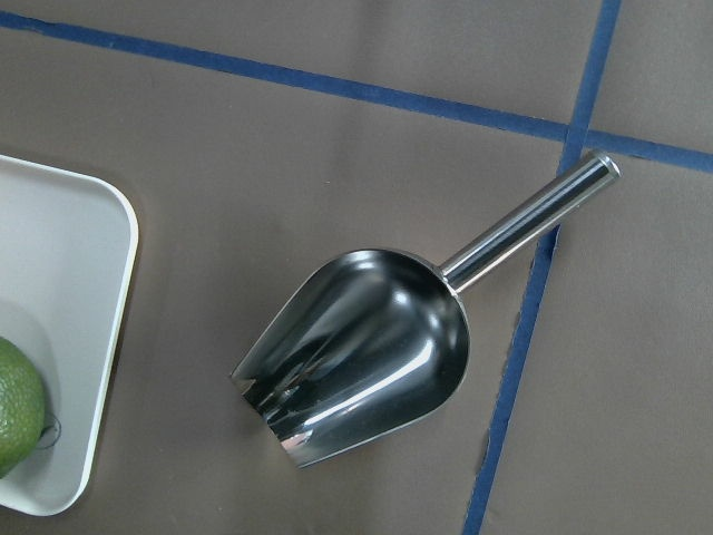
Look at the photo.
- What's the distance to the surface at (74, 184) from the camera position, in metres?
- 0.328 metres.
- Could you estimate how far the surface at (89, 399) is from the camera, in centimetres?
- 33.6 centimetres.
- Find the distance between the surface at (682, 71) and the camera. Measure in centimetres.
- 28.5 centimetres.
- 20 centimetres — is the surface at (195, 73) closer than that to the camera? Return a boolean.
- False
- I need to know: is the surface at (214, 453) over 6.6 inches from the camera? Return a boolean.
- True
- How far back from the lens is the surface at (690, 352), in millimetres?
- 293 millimetres.
